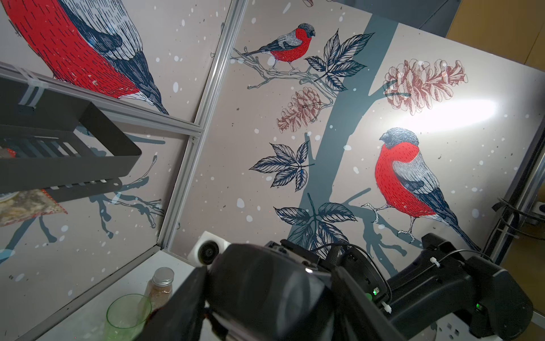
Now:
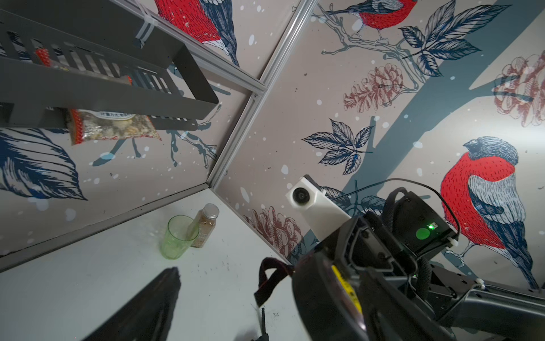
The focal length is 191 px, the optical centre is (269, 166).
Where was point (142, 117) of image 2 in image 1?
[31, 193]
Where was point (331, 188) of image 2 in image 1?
[289, 208]
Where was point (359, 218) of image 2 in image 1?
moved
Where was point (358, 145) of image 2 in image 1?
[300, 161]
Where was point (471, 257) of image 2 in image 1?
[417, 230]
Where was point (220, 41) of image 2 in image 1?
[139, 93]
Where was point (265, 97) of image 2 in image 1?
[203, 137]
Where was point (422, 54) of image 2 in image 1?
[327, 75]
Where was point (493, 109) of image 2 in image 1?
[389, 107]
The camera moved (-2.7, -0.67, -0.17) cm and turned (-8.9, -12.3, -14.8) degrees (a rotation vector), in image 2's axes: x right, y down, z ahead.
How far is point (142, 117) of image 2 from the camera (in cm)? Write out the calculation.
Same point in image 1: (31, 193)
Lens distortion: small
Corrected for the turn = (31, 193) rotated by (8.9, 12.3, 14.8) degrees = (116, 116)
Shift in x = 116 - 142 = -26 px
Pixels from centre = 116 - 269 = -153 px
Depth = (focal length · move right - pixels from centre · move ahead) / shift = (191 · (-2.7) - (-153) · (-0.17)) / (-26) = (-515.7 - 26.01) / (-26) = -541.71 / (-26) = 20.8 cm
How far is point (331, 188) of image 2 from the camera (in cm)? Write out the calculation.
Same point in image 1: (289, 208)
Lens distortion: small
Corrected for the turn = (289, 208) rotated by (8.9, 12.3, 14.8) degrees = (323, 188)
Shift in x = 323 - 331 = -8 px, too small to triangulate
Depth ≈ 67.5 cm
